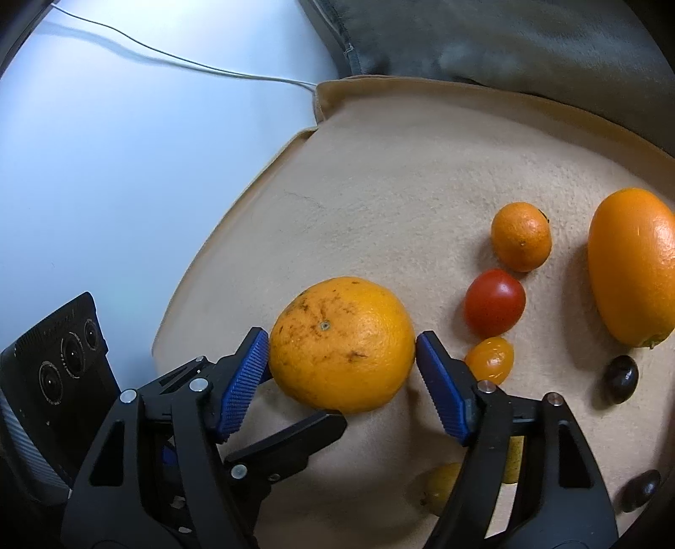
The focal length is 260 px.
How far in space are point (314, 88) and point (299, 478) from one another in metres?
0.371

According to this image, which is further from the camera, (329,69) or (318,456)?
(329,69)

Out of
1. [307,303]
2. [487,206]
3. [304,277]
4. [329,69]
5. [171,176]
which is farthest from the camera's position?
[329,69]

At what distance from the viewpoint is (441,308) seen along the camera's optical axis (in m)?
0.132

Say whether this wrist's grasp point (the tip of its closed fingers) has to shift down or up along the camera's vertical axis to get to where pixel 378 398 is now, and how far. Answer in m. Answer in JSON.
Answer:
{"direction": "down", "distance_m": 0.018}

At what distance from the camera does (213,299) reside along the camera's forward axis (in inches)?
9.04

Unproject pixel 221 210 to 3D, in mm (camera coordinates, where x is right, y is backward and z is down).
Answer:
(-132, -265, -63)

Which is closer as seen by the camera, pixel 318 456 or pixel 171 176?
pixel 318 456

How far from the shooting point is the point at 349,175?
0.213 meters

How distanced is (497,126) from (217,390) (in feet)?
0.782

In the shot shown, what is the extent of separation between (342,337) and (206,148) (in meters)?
0.236

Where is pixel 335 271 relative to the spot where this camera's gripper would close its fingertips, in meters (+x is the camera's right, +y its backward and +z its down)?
(-0.004, -0.047, -0.034)

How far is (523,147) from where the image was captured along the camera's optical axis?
13.9cm

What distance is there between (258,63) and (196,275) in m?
0.245

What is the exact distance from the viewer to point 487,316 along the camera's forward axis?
102 millimetres

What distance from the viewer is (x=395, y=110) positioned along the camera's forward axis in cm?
22.1

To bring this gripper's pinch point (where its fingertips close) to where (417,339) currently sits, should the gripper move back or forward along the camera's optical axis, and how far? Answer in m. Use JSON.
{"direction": "back", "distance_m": 0.019}

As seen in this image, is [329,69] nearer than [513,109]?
No

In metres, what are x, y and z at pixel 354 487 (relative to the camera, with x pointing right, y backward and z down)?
(0.008, -0.103, 0.120)

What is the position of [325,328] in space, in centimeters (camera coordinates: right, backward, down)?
(-0.6, -10.2, 2.5)

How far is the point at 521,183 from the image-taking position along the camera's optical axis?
133 millimetres

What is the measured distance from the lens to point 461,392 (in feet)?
0.227

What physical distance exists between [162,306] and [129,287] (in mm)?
50

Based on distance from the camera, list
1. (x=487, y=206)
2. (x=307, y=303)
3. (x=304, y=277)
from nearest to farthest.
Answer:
(x=307, y=303), (x=487, y=206), (x=304, y=277)

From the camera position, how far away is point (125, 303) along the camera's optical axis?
223 mm

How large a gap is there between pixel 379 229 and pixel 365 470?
0.150m

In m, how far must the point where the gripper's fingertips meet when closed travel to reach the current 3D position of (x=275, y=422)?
0.079
